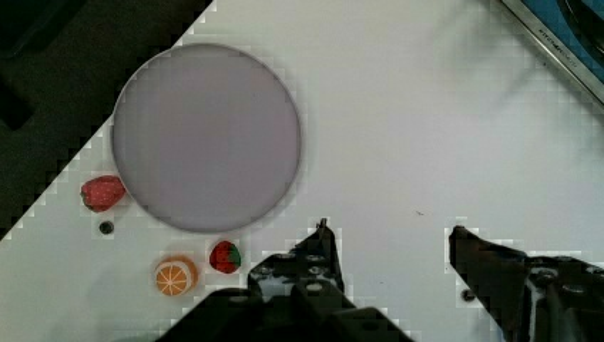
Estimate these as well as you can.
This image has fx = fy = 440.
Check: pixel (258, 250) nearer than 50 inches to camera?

Yes.

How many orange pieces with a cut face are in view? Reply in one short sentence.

There is one cut orange piece in view.

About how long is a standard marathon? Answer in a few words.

About 42.2 kilometres

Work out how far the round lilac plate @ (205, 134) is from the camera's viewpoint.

Approximately 21.1 inches.

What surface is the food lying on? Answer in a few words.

A white tabletop

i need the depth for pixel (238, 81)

Approximately 21.1 inches.

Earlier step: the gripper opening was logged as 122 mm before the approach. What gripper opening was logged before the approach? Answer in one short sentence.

The logged gripper opening was 122 mm.

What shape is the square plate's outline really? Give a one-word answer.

Round

